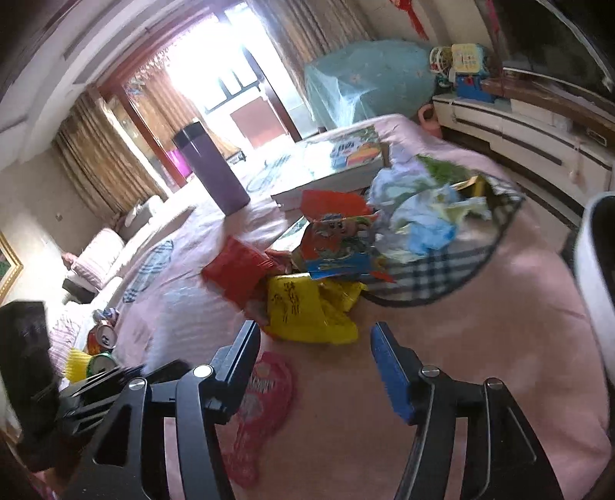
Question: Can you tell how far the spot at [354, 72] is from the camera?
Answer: About 122.0 cm.

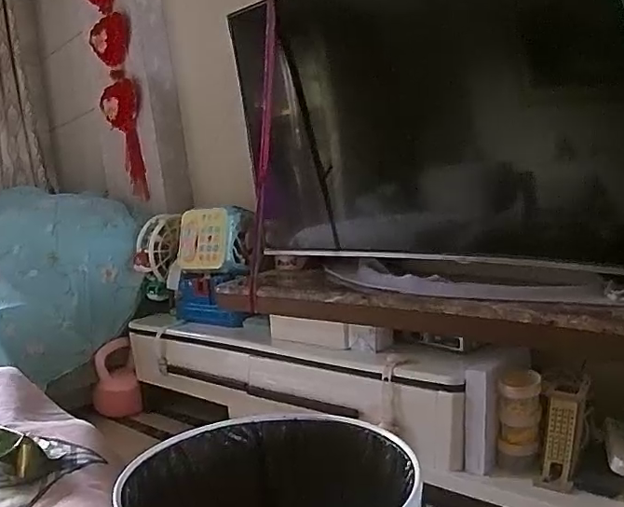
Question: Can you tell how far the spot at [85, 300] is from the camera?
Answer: About 177.0 cm.

